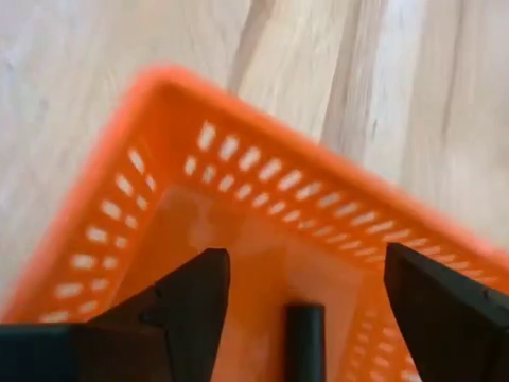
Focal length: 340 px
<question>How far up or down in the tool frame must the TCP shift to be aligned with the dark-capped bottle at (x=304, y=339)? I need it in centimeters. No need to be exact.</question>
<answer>4 cm down.</answer>
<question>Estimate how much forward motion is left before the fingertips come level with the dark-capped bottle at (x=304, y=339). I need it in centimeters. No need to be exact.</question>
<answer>1 cm.</answer>
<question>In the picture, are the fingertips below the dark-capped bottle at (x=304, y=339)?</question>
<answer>No.</answer>
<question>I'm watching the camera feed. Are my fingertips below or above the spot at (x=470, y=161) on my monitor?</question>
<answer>Below.</answer>
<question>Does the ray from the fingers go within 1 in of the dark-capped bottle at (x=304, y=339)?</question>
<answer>No.</answer>
